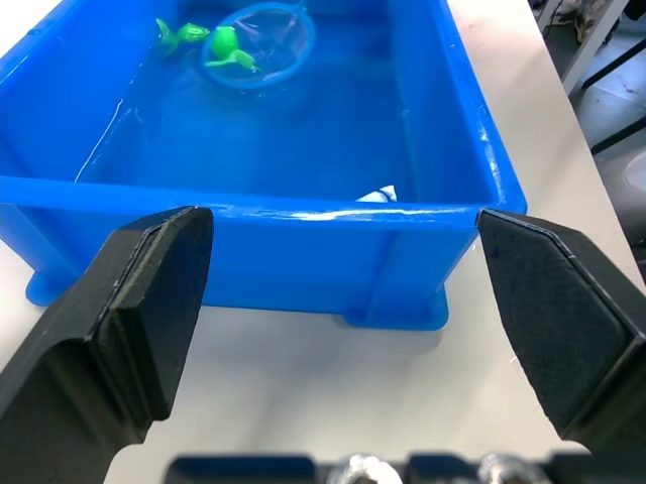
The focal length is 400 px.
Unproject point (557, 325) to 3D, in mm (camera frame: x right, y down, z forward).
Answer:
(41, 15, 68)

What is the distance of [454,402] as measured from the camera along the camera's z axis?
0.166 m

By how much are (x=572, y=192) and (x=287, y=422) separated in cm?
22.4

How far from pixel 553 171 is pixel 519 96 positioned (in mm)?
89

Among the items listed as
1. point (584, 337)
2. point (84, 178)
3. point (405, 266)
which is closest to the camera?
point (584, 337)

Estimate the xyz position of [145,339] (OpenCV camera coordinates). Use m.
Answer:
(-0.027, 0.015, 0.060)

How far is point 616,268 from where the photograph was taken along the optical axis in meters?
0.065

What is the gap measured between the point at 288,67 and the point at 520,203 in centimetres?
18.9

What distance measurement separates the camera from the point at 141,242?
0.224 feet

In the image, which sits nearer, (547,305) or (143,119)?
(547,305)

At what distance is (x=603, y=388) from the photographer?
2.36 inches

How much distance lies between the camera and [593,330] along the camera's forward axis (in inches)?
2.39

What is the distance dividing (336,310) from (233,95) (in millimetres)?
157

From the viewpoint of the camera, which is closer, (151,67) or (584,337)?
(584,337)

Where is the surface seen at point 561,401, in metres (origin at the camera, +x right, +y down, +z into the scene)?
(0.042, 0.028, 0.068)

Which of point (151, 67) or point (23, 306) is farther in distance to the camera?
point (151, 67)

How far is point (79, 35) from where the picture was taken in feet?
0.647

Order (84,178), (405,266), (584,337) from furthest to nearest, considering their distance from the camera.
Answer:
(84,178) > (405,266) > (584,337)

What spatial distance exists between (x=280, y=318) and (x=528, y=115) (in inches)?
9.82

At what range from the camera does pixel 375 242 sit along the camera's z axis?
0.132m

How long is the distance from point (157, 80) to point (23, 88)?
100 mm

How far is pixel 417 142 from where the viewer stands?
0.730 feet

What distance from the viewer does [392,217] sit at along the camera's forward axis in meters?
0.118
